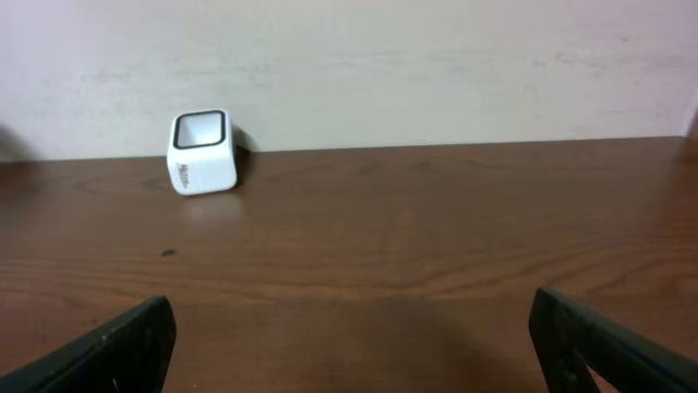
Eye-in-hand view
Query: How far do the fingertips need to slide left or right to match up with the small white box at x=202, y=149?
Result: 19.4 centimeters left.
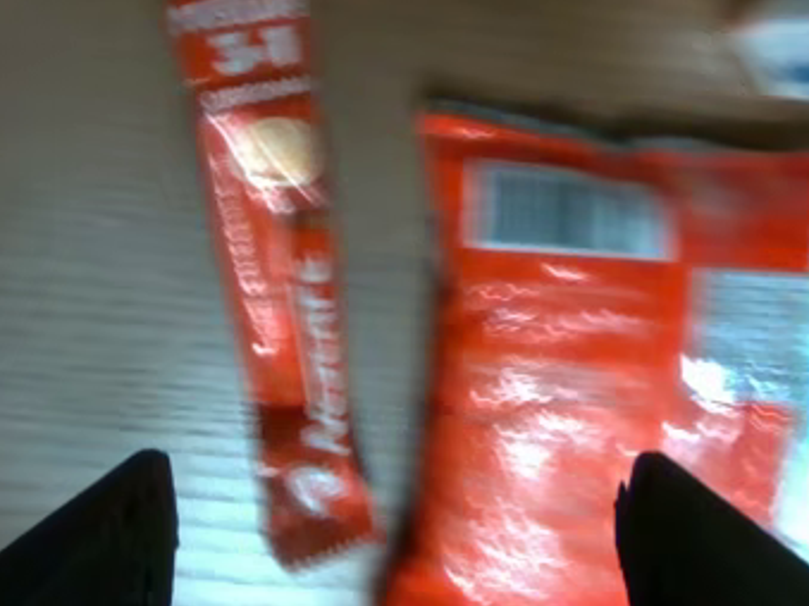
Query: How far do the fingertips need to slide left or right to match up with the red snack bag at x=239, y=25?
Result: 3.4 centimeters left.
